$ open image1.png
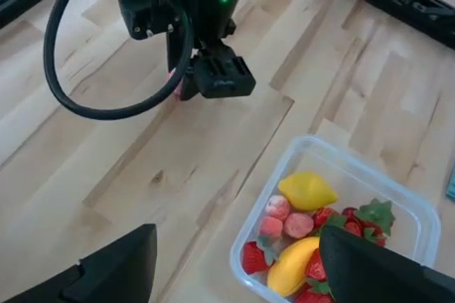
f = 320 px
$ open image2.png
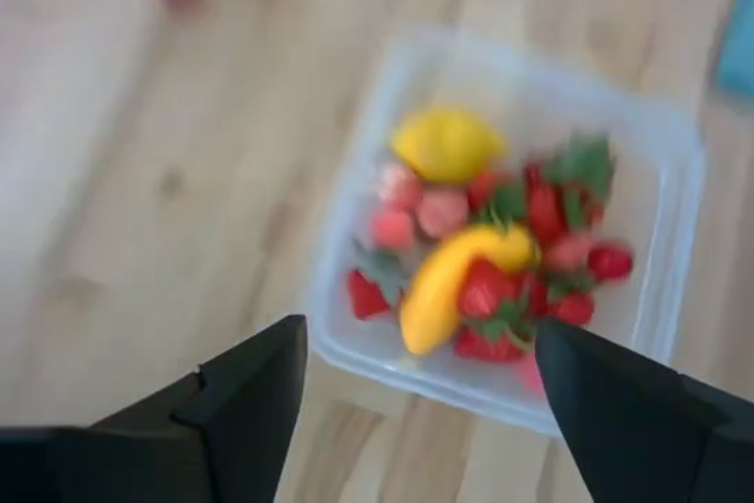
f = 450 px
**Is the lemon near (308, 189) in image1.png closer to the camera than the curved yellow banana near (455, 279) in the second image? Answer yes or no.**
No

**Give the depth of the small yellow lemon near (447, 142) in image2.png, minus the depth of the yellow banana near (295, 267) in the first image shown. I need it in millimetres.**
-58 mm

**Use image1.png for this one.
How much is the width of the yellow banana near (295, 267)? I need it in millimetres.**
About 28 mm

